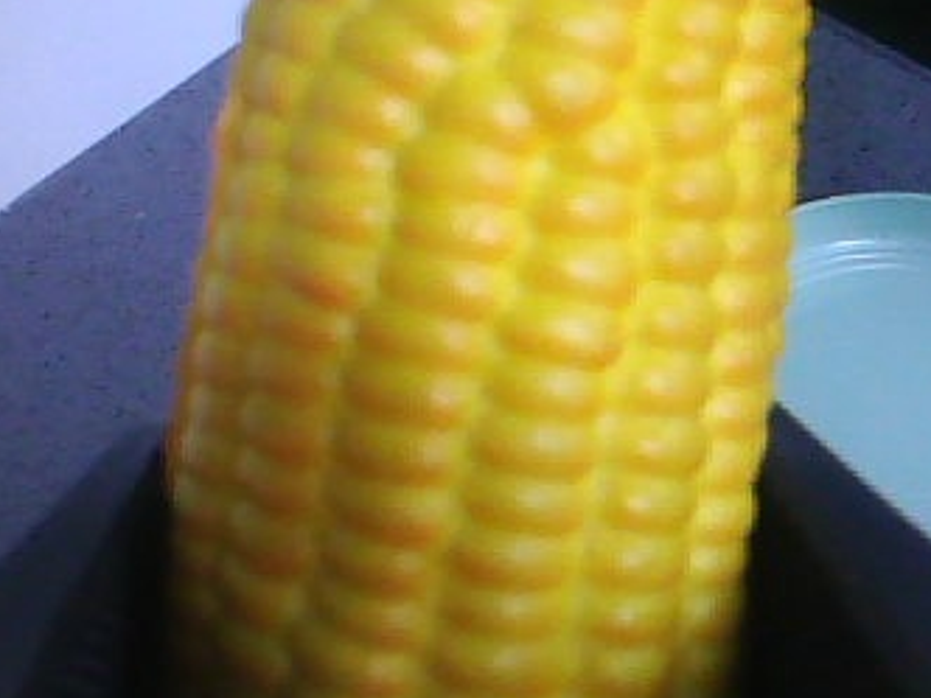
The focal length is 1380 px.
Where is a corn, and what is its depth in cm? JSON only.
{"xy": [486, 334], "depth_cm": 9.1}
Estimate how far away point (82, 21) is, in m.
0.605
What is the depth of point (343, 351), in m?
0.093
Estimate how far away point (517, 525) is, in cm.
9.2
